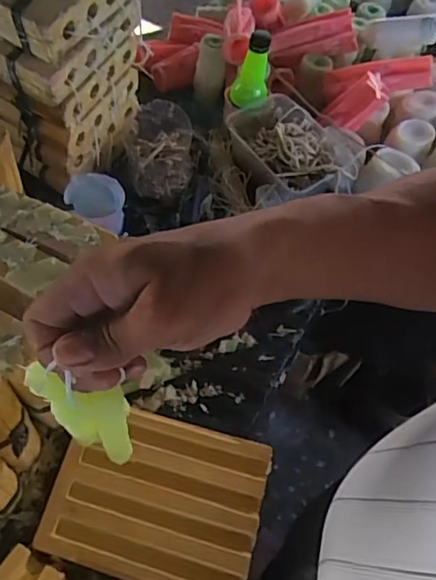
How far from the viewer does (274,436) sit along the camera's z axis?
145.9 centimetres

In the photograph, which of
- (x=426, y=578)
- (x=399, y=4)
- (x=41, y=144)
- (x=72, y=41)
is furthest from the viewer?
(x=399, y=4)

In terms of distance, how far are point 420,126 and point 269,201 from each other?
279 mm

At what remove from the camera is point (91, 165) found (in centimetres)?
76.7

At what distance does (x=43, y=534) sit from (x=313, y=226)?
44.3cm

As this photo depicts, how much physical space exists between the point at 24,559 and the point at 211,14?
1.015 m

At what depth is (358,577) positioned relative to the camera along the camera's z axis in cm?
29.6

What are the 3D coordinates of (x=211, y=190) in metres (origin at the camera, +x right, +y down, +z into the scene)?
(-0.011, -0.149, 0.818)

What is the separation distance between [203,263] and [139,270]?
0.031 meters

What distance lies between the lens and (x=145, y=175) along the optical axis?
2.464 ft

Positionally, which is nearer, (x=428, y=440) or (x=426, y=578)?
(x=426, y=578)

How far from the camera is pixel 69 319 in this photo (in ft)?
0.912

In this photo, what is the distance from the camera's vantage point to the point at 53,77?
24.32 inches

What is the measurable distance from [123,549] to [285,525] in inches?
33.95

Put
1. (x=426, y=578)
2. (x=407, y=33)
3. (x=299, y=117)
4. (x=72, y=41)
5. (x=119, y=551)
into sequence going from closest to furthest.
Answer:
(x=426, y=578), (x=119, y=551), (x=72, y=41), (x=299, y=117), (x=407, y=33)

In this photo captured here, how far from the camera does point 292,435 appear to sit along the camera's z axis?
1.469 metres

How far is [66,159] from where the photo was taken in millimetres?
731

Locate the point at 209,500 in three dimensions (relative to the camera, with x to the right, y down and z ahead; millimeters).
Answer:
(-10, 222, 591)

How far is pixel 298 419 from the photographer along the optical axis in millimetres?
1509

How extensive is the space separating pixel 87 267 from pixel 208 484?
1.312ft

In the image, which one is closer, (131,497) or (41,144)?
(131,497)

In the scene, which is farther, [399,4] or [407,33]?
[399,4]

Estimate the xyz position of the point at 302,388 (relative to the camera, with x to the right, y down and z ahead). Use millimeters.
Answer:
(217, 254, 1461)
